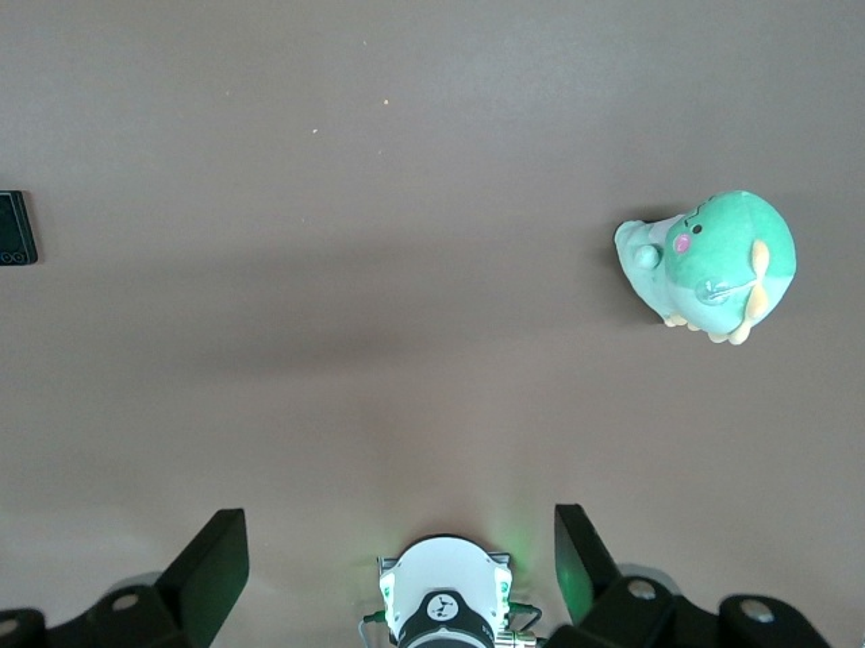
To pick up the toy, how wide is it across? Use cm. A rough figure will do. 16 cm
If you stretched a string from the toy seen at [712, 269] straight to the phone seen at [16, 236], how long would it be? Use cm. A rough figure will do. 73 cm
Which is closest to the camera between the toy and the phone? the toy
